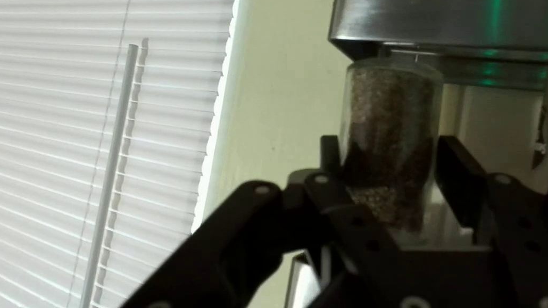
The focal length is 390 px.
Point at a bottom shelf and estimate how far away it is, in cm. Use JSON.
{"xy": [478, 13], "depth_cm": 15.3}
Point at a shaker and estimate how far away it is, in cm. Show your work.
Location: (389, 111)
Endpoints: (338, 136), (434, 149)
Size in pixels = sqrt((434 - 338)^2 + (149 - 136)^2) = 97 px
True size: about 3.8 cm
Depth = focal length * true size / size in pixels = 390 * 3.8 / 97 = 15.3 cm
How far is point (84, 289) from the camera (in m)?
0.45
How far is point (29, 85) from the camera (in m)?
0.55
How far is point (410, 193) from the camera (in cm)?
14.9
